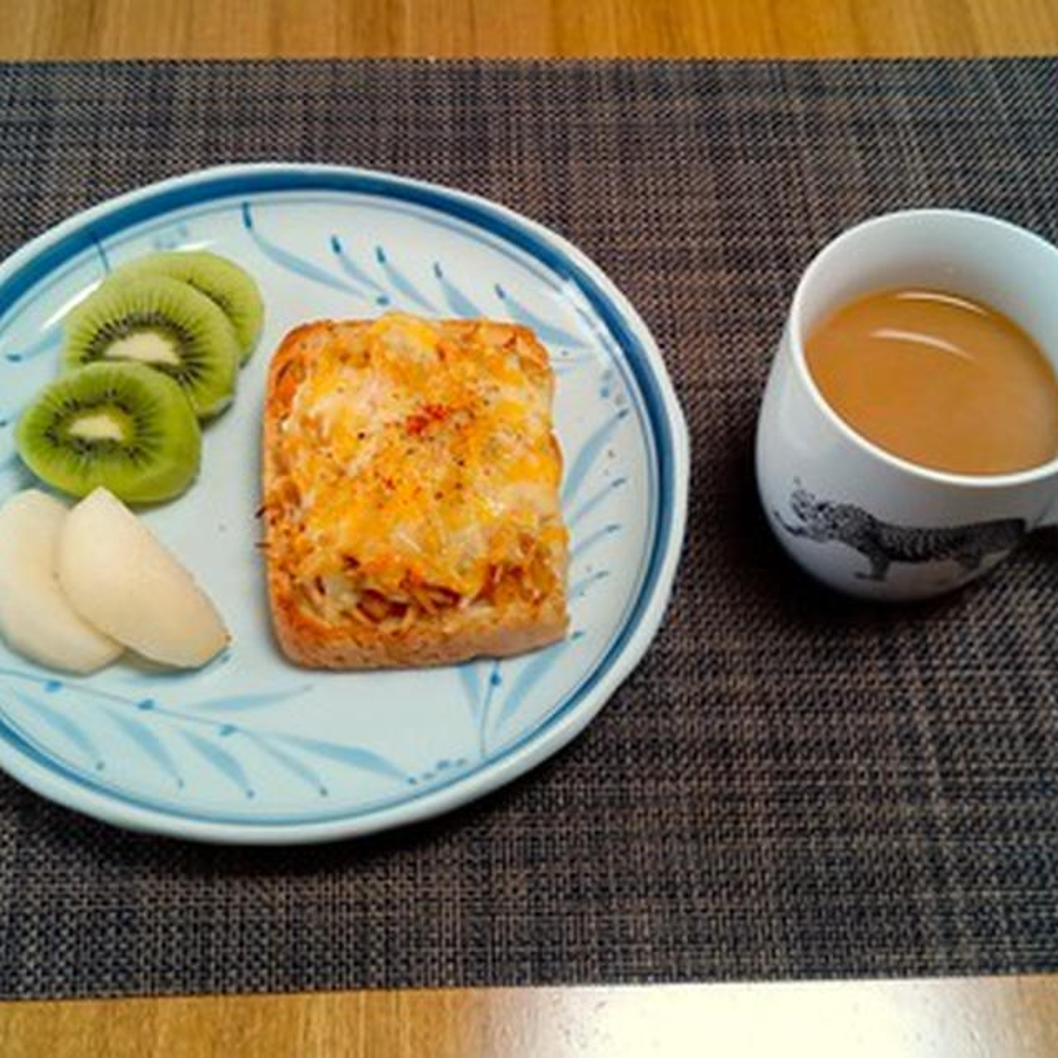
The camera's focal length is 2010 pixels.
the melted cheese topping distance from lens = 0.659 meters.
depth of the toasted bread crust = 0.655 meters.
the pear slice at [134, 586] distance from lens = 0.645 meters.
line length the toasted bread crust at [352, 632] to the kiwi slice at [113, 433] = 0.108 meters.
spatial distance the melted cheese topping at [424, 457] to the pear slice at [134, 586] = 0.102 meters.
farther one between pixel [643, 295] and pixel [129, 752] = Pixel [643, 295].
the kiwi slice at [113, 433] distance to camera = 0.678 meters.
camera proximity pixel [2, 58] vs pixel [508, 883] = Pixel [508, 883].
